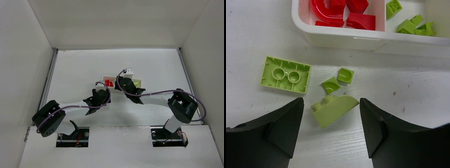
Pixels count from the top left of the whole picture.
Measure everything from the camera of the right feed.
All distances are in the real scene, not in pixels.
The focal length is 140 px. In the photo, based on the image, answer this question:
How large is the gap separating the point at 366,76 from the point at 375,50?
3.5cm

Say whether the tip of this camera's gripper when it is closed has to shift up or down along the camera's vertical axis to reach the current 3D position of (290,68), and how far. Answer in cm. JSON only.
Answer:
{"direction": "up", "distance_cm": 3.5}

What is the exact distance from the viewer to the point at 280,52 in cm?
16.3

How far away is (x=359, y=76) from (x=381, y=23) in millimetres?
67

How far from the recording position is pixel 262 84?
0.136 metres

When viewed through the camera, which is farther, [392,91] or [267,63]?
[392,91]

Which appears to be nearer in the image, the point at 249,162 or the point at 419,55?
the point at 249,162

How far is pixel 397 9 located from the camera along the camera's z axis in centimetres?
17.4

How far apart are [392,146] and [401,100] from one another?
0.459 feet

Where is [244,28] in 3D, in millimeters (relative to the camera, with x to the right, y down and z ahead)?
(-109, -67, 157)

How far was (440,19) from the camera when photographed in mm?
172

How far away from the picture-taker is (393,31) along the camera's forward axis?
18.6 cm

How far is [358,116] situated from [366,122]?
0.061 metres

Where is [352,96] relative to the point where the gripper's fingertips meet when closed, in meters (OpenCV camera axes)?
(0.023, -0.003, 0.028)

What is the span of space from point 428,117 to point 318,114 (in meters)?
0.162

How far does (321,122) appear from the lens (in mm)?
138

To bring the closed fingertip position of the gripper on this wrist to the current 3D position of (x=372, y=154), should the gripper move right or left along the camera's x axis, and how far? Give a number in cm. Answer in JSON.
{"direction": "right", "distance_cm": 3.0}

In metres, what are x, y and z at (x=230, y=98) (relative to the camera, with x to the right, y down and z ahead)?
(-0.121, 0.014, 0.151)

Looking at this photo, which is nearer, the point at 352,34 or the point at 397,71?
the point at 352,34

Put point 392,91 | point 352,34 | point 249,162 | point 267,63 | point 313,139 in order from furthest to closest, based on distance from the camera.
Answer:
point 392,91 > point 313,139 > point 267,63 > point 352,34 > point 249,162

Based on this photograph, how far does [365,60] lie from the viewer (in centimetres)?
18.2

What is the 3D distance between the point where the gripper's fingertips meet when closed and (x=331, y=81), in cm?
2.4

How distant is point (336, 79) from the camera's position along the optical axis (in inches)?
6.84

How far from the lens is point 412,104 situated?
0.633ft

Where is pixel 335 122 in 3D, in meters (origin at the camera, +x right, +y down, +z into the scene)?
(-0.004, 0.045, 0.172)

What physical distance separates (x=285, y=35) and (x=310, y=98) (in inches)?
3.22

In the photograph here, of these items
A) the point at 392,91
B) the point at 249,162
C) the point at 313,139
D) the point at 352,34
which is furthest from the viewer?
the point at 392,91
